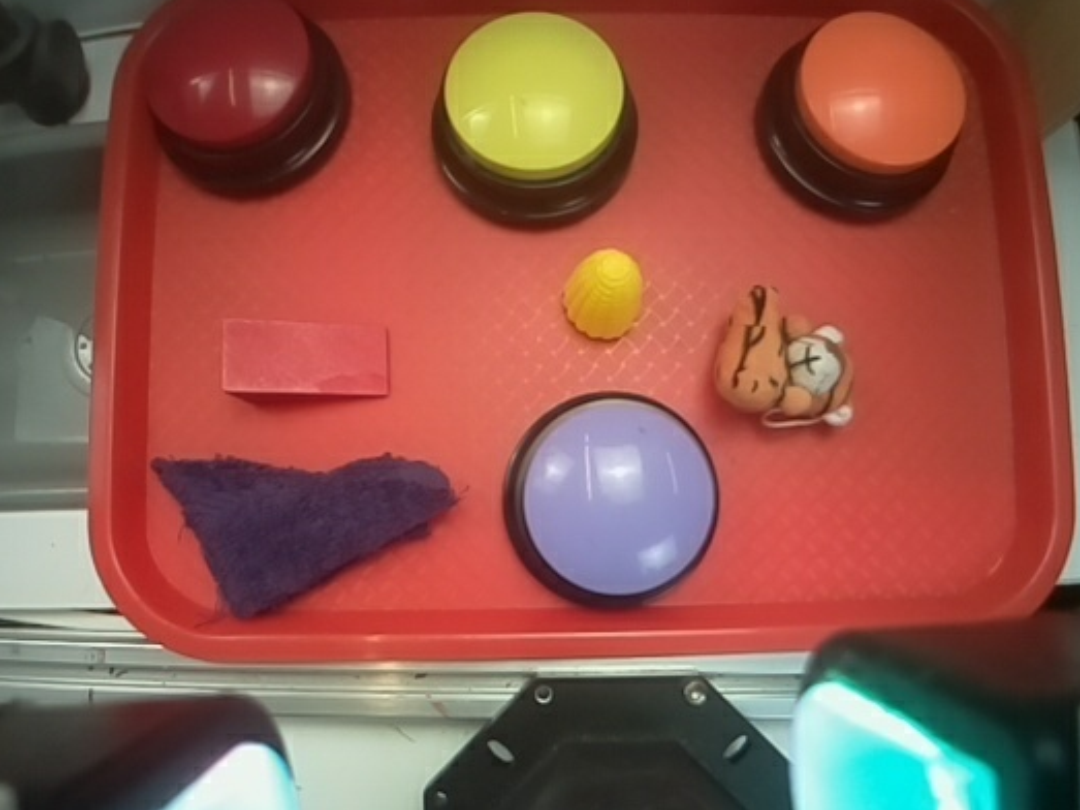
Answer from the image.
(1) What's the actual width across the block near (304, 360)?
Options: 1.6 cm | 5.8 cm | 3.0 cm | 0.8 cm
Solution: 3.0 cm
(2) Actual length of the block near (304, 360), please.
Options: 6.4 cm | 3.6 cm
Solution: 6.4 cm
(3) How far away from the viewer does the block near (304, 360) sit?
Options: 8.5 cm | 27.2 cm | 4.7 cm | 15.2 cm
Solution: 27.2 cm
